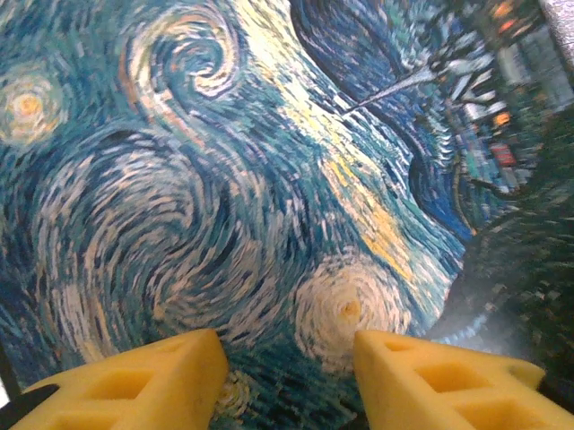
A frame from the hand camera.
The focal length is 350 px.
<question>Which is the closer of the two, pixel (421, 253) or pixel (428, 381)?</question>
<answer>Pixel (428, 381) is closer.</answer>
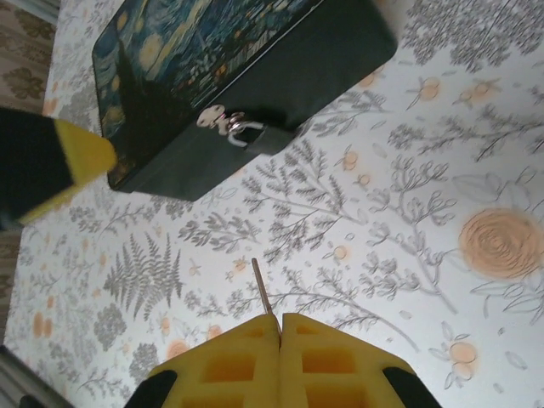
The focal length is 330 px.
<question>Which is the closer of the two, pixel (500, 93) or pixel (15, 308)?</question>
<answer>Pixel (500, 93) is closer.</answer>
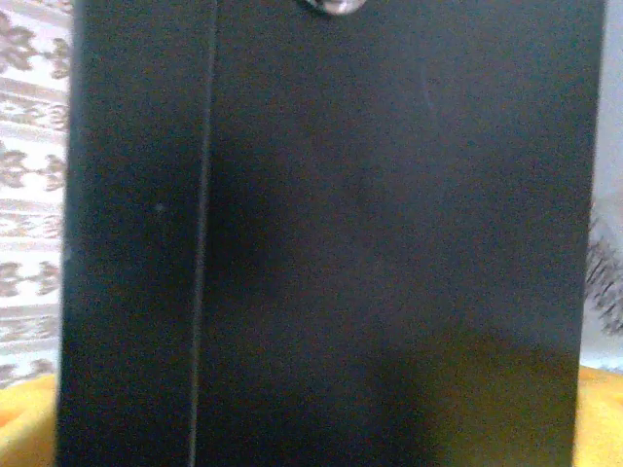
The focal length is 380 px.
<question>Which is the closer of the two, pixel (590, 414) or pixel (43, 149)?</question>
<answer>Pixel (590, 414) is closer.</answer>
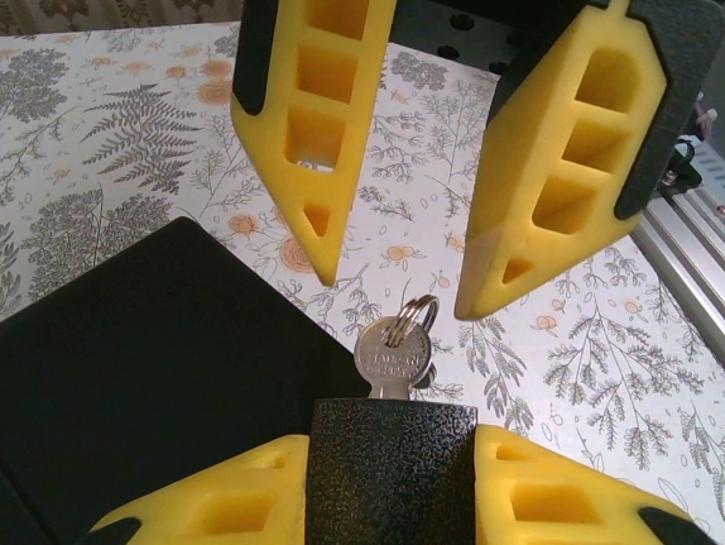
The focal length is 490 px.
<question>Which is the closer of the two, pixel (681, 449) or pixel (48, 412)?</question>
<answer>Pixel (48, 412) is closer.</answer>
